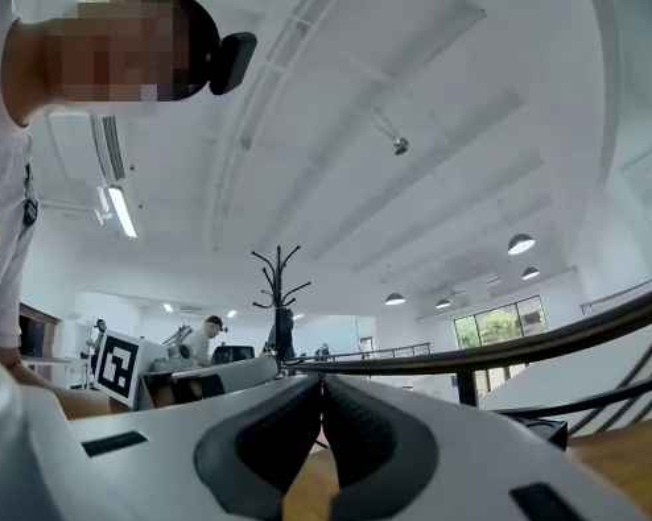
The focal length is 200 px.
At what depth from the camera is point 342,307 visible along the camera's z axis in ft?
21.580

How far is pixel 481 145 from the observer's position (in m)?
3.026

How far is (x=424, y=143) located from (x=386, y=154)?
728 millimetres

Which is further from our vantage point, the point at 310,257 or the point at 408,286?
the point at 408,286

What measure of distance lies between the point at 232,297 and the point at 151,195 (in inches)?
130.66

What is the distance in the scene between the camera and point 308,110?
256.2 cm

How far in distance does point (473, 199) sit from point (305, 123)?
13.800 feet

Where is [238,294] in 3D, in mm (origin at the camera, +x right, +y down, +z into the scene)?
(-2512, 965, 5352)

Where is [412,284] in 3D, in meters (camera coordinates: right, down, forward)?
(3.387, 0.901, 7.440)

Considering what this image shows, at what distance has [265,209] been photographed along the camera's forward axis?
4260 mm

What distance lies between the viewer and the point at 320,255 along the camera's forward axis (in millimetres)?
6033

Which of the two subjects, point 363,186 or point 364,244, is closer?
point 363,186

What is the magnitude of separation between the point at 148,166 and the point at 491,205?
7441 millimetres

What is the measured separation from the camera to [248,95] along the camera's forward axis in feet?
6.727

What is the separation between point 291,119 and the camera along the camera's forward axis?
2.655 m

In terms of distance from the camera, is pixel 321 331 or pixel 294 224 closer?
pixel 294 224

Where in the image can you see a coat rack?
(275, 282)

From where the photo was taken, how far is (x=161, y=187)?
3.072 meters
